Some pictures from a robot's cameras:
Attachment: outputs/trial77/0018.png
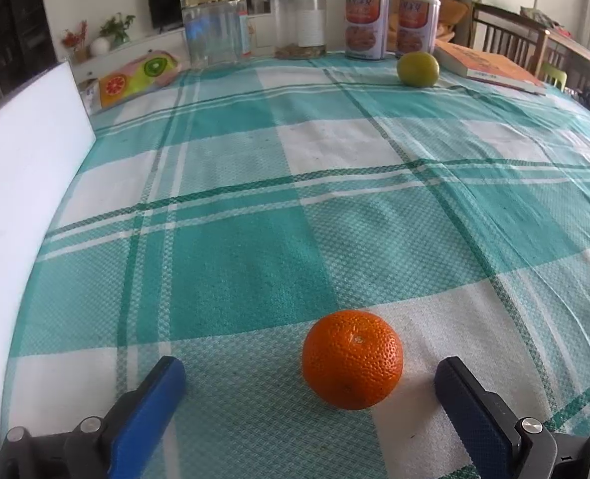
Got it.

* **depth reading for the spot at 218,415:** 4 in
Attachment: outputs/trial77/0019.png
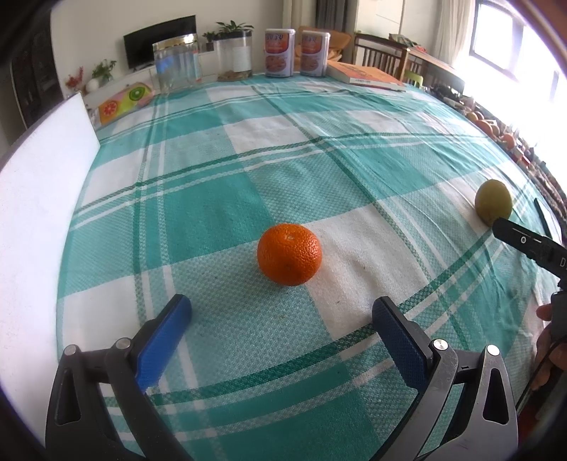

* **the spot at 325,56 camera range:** 15 in
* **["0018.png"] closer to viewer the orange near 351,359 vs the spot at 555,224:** The orange near 351,359
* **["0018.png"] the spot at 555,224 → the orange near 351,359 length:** 7 in
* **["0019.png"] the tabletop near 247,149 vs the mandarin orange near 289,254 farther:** The tabletop
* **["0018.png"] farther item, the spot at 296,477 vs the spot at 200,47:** The spot at 200,47
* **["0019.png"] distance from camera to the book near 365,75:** 16 in
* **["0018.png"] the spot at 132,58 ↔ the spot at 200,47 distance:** 97 in
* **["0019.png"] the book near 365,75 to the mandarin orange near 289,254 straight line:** 21 in
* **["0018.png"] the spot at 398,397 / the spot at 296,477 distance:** 2 in
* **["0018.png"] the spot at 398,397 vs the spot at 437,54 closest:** The spot at 398,397
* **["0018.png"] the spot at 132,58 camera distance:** 80 in
